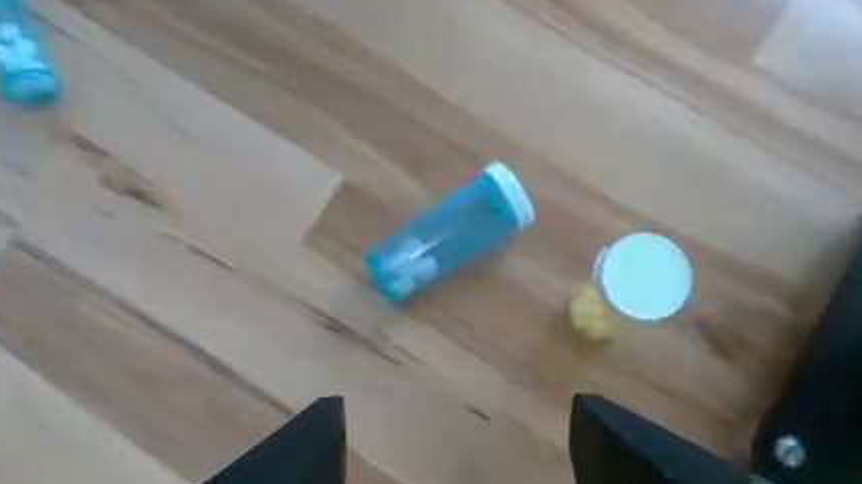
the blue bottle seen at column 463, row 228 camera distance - 24.2 centimetres
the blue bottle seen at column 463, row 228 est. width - 2.3 centimetres
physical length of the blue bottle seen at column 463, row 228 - 6.3 centimetres
